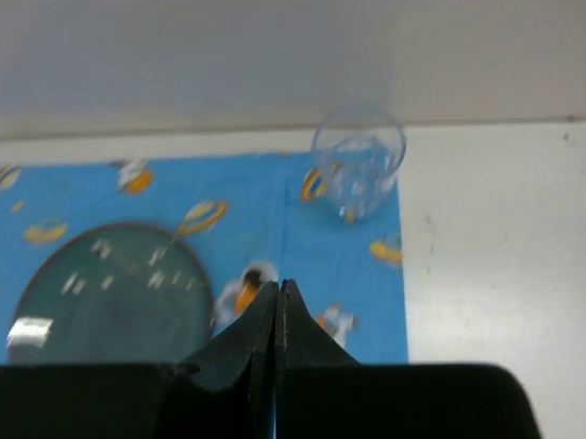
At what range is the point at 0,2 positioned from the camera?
360mm

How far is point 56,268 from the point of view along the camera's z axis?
460 mm

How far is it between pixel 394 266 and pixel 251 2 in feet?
0.88

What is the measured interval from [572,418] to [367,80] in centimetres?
35.6

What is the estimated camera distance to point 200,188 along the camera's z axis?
18.96 inches

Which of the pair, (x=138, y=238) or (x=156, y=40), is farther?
(x=138, y=238)

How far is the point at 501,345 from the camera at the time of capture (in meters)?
0.38

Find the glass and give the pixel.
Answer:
[356, 173]

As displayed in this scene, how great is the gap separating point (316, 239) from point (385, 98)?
0.540ft

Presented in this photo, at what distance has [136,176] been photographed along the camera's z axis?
501 millimetres

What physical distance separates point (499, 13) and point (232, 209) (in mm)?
307

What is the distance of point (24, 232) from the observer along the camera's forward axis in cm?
49.3

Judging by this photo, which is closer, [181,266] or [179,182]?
[181,266]

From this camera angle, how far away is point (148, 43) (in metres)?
0.39

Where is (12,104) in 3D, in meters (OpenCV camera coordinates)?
(-0.324, -0.132, 0.487)

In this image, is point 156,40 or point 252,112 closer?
point 156,40

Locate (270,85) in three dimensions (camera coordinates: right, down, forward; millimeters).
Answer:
(-23, -137, 437)

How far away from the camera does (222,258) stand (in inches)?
17.45
